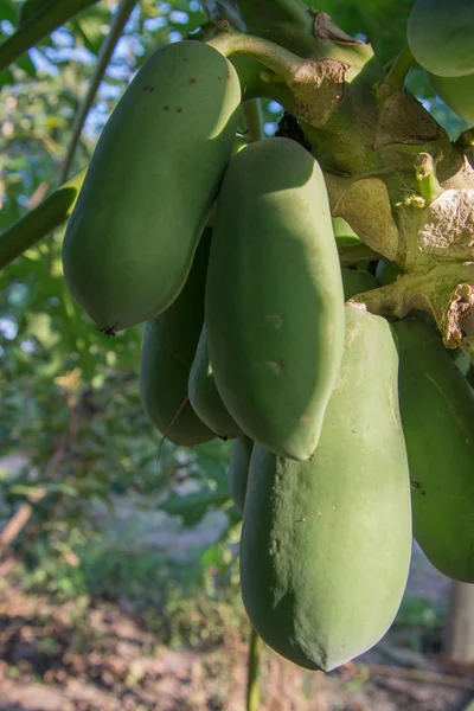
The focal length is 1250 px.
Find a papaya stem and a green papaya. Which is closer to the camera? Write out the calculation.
Papaya stem: at (257, 51), depth ≈ 97.7 cm
Green papaya: at (333, 516), depth ≈ 87.1 cm
Depths: 87.1 < 97.7
Closer to the camera: green papaya
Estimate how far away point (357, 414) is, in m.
0.902
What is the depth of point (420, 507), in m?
0.972
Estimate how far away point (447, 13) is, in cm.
85.5
